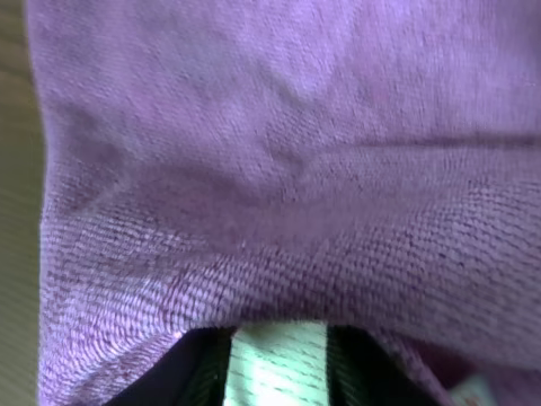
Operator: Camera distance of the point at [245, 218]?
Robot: Around 13.4 cm
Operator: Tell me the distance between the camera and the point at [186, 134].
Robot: Around 15.3 cm
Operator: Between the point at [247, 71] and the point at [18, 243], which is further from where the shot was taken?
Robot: The point at [18, 243]
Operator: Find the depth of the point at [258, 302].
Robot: Around 9.4 cm
